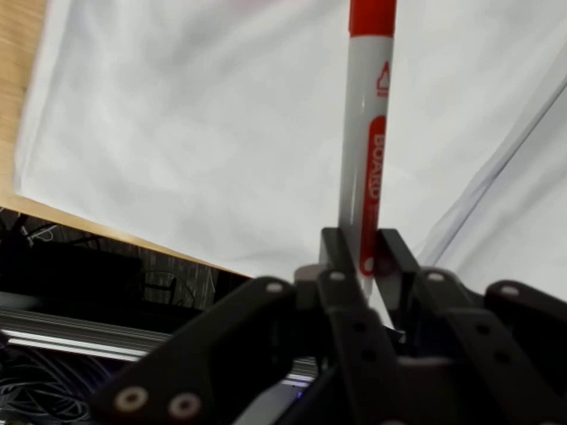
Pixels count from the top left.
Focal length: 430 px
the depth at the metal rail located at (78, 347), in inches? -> The range from the camera to the metal rail located at (78, 347) is 18.0 in.
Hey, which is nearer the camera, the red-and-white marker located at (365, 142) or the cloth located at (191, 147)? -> Between the red-and-white marker located at (365, 142) and the cloth located at (191, 147), the one closer to the camera is the red-and-white marker.
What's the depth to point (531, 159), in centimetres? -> From the lens, point (531, 159) is about 28.0 cm away.
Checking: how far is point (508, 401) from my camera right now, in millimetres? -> Measured from the camera, point (508, 401) is 73 mm away.
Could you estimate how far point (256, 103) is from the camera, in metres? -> Point (256, 103) has a depth from the camera of 0.266 m.
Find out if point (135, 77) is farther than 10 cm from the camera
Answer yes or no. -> Yes
